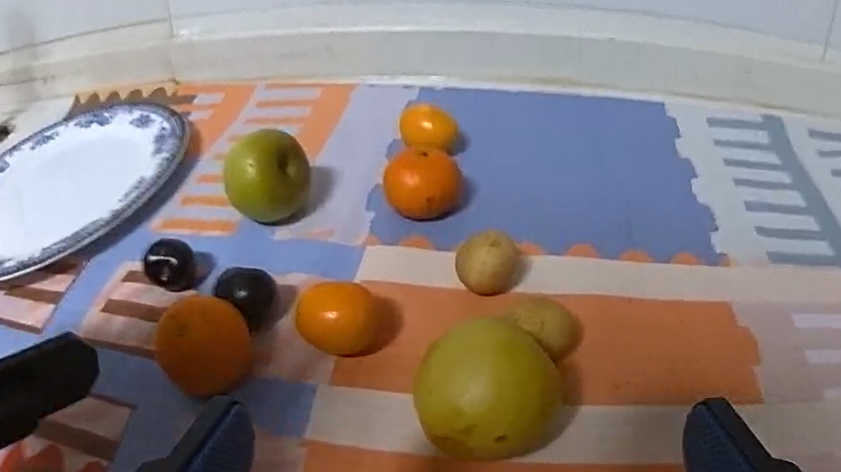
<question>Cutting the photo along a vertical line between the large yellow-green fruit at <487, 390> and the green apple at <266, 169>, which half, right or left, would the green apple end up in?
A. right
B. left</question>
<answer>B.</answer>
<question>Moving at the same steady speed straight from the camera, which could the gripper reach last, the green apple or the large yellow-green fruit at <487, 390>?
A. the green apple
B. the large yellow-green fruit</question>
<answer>A.</answer>
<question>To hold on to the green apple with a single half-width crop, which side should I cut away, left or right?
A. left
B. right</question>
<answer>B.</answer>
